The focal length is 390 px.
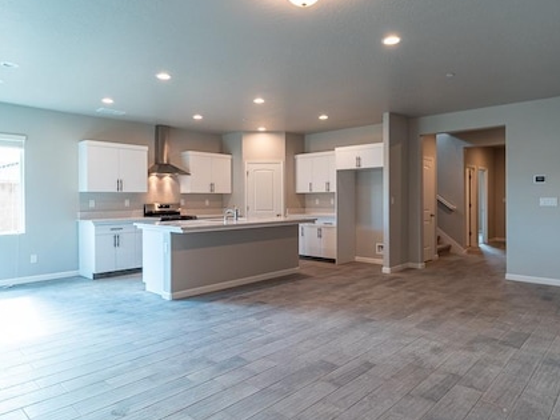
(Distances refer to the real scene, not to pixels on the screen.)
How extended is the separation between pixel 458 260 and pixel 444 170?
2.72 meters

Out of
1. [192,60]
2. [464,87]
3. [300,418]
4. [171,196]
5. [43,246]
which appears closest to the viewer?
[300,418]

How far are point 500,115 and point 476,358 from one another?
14.6ft

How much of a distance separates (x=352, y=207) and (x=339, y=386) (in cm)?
561

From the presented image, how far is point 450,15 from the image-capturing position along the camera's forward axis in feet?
10.2

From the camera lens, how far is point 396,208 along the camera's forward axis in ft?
23.2

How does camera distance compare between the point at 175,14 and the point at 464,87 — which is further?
the point at 464,87

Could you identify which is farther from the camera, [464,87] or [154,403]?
[464,87]

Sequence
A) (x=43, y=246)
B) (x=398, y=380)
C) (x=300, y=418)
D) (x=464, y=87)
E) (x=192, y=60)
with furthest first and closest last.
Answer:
(x=43, y=246) > (x=464, y=87) > (x=192, y=60) > (x=398, y=380) > (x=300, y=418)

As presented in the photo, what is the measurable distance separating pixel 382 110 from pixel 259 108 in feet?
6.84

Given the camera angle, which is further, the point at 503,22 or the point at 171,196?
the point at 171,196

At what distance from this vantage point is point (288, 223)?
6.33 meters

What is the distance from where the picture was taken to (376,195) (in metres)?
7.97

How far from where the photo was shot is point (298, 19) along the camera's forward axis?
10.3 ft

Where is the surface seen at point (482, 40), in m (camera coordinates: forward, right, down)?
(3.62, 1.88, -1.58)

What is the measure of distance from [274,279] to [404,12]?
14.2ft

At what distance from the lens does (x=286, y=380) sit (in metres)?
2.86

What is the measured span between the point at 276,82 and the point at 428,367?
360cm

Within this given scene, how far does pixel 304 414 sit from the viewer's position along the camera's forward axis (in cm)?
243

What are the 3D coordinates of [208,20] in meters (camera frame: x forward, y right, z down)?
(3.17, -0.59, -1.56)

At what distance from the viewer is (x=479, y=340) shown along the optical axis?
3644mm

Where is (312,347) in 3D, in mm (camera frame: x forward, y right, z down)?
(3476, 289, 1217)

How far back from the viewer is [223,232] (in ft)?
18.4
